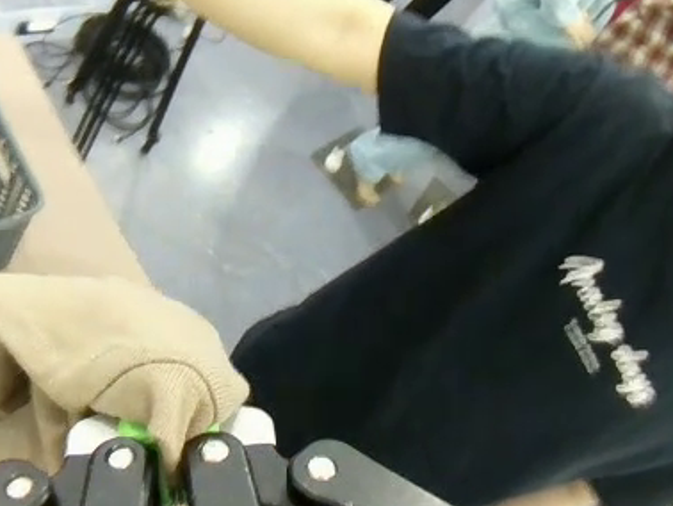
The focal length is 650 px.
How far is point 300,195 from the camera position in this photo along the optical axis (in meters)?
2.012

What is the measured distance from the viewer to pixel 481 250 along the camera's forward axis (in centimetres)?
46.2

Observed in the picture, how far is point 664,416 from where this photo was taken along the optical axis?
397mm

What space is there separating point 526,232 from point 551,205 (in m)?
0.026

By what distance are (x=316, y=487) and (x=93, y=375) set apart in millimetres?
54

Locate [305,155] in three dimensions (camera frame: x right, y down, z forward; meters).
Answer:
(-0.102, -0.319, 2.113)

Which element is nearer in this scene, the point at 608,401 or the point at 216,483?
the point at 216,483

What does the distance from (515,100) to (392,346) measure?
0.692ft

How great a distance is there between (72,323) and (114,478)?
0.174 ft

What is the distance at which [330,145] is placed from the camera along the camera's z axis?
7.206 feet

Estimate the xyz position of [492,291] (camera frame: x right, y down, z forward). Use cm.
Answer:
(11.1, 2.8, 45.1)

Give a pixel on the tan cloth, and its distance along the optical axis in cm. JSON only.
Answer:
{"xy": [36, 346], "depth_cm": 12.8}

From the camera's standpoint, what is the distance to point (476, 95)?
0.423 m

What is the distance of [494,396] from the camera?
0.451 meters

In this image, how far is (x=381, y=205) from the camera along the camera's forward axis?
215.6 centimetres

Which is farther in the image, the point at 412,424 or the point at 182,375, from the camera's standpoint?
the point at 412,424

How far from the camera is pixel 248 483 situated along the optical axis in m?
0.094

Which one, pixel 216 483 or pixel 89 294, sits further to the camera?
pixel 89 294
